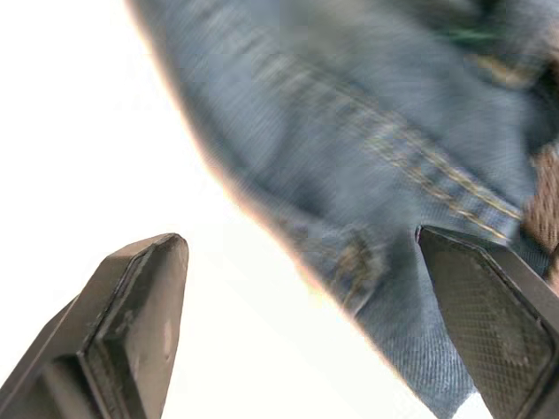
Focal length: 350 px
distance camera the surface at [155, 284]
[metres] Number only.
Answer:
0.070
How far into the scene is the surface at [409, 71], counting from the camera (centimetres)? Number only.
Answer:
13.0
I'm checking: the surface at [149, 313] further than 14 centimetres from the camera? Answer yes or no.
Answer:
no
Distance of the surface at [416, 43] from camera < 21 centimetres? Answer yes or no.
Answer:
yes
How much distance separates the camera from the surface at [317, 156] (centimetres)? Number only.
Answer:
12.2
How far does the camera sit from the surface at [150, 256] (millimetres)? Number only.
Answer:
74
